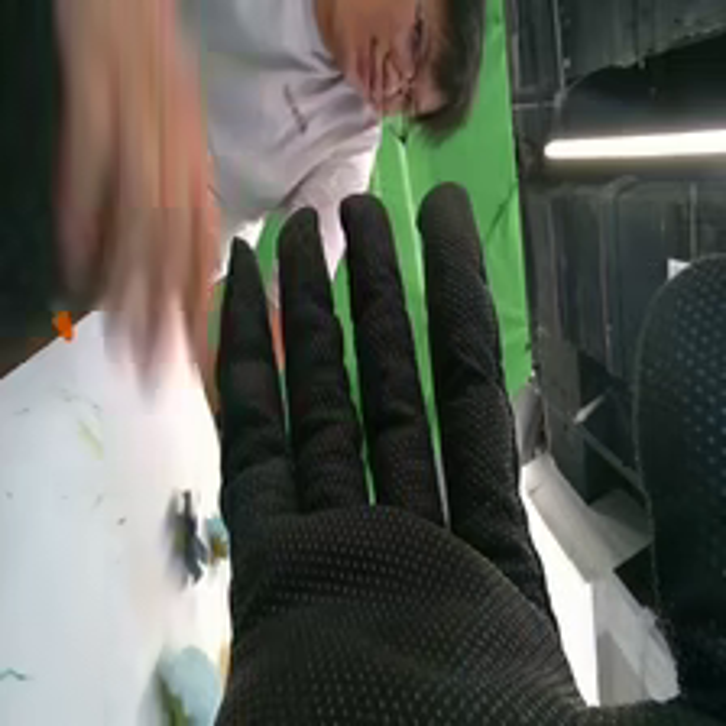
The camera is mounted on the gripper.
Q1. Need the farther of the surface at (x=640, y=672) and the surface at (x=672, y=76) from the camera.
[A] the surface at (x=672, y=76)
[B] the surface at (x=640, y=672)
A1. B

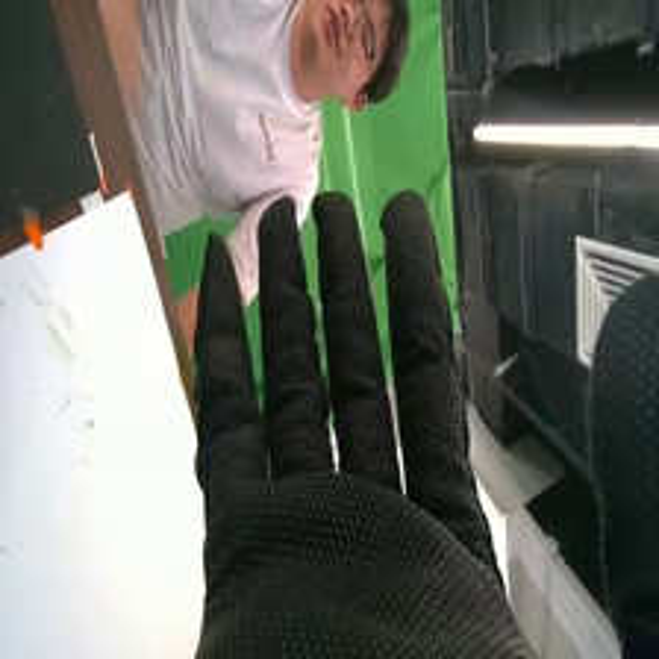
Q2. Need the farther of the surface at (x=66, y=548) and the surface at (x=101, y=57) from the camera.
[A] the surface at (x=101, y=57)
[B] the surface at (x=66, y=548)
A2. A

